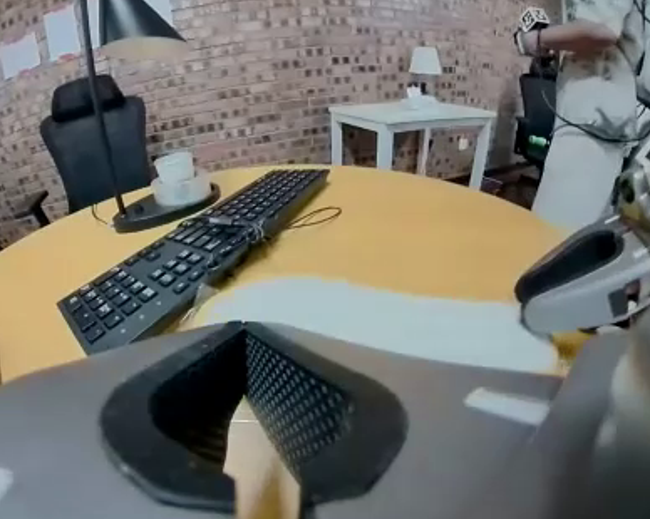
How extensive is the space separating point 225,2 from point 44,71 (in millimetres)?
1172

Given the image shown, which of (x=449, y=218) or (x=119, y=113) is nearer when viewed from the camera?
(x=449, y=218)

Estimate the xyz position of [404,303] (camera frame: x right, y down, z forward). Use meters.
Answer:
(0.064, 0.036, 0.215)

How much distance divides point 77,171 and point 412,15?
2.316m

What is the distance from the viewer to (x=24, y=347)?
144 millimetres

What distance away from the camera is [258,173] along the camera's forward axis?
55.0 centimetres

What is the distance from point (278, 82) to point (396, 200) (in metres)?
1.296

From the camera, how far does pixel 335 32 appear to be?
3.961 feet

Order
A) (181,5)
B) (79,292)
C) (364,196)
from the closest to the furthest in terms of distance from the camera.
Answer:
(79,292) → (364,196) → (181,5)

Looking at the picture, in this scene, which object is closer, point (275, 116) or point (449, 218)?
point (449, 218)

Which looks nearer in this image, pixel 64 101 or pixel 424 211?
pixel 424 211

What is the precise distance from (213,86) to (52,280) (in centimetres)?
137.0

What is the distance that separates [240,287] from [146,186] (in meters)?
1.087

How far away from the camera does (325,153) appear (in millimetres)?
1649

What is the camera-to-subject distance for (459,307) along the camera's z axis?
21.4cm

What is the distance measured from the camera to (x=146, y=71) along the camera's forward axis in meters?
0.884

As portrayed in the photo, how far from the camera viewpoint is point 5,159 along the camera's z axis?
0.695 metres

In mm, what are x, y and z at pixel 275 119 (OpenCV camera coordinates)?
(-264, -849, 1375)

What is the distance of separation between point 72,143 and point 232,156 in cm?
91.6

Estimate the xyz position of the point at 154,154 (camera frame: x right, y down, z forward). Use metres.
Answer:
(-0.989, -0.607, 1.177)

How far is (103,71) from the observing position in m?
0.761

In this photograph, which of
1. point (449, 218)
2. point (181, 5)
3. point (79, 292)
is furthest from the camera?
point (181, 5)

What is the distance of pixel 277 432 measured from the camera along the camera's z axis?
0.302 ft
